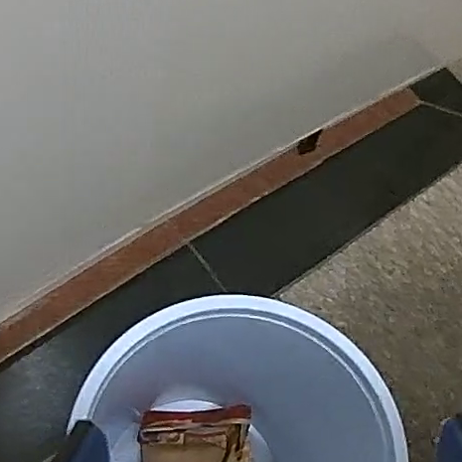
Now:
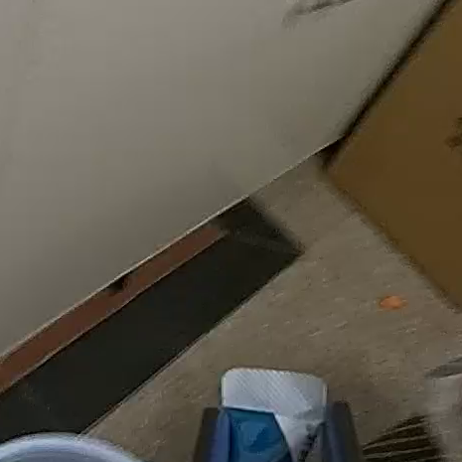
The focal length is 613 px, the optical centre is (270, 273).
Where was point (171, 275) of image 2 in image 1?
[363, 141]
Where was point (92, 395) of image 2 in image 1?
[269, 269]
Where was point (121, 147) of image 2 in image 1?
out of view
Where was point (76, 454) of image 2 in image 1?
[267, 321]
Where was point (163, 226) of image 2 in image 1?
[364, 78]
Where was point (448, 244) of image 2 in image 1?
out of view
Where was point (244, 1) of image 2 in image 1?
out of view
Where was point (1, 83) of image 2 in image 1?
out of view
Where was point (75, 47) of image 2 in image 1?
out of view
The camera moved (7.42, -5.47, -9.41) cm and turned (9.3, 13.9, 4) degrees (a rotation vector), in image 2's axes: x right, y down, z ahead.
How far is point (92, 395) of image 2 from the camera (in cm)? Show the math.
Match in image 1: (269, 269)
Lens distortion: too large to triangulate
Depth by eye ≈ 84.4 cm
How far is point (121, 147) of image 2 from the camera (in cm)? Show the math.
Match in image 1: out of view, so can't triangulate
Depth by eye ≈ 57.6 cm
